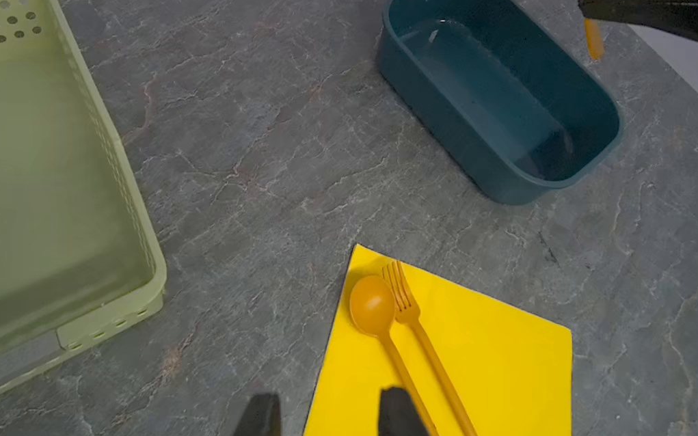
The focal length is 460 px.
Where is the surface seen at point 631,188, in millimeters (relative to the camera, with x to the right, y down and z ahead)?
(304, -34, 520)

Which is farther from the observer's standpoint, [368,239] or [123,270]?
[368,239]

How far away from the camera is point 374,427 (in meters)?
0.362

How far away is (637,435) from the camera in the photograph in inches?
16.26

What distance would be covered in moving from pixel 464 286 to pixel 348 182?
134 mm

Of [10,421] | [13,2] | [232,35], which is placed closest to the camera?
[10,421]

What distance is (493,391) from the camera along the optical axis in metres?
0.395

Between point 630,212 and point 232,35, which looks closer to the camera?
point 232,35

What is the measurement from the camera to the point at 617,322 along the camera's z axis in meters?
0.450

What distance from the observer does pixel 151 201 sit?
0.382 m

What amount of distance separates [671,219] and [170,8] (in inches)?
22.58

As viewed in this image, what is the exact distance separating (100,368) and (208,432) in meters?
0.087

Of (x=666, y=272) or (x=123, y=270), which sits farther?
(x=666, y=272)

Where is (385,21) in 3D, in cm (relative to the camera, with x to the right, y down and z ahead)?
(3.5, -18.2, 43.8)

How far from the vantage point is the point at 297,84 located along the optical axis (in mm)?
465

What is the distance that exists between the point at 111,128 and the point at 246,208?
0.130 m

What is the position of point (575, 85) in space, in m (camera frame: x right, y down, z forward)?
(0.237, -0.133, 0.488)

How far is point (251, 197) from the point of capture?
16.04 inches

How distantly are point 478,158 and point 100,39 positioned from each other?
38.3cm

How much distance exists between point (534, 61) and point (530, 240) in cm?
19.1

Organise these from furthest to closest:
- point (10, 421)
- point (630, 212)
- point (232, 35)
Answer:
point (630, 212) → point (232, 35) → point (10, 421)

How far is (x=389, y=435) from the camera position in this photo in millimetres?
86

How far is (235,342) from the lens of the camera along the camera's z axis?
0.360m
